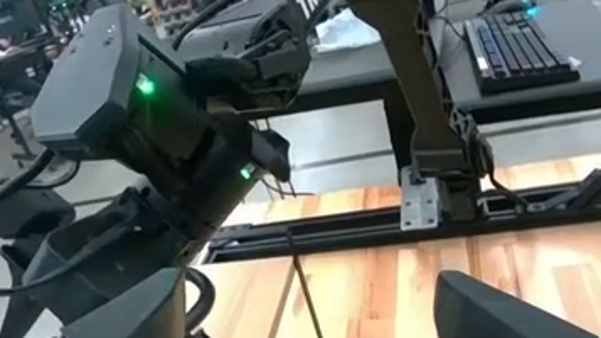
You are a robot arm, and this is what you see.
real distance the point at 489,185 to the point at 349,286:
25.8 cm.
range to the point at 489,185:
79.7 cm.
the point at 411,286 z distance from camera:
67.9 cm.
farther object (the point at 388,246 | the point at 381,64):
The point at 381,64.
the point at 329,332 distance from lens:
63.8 cm.
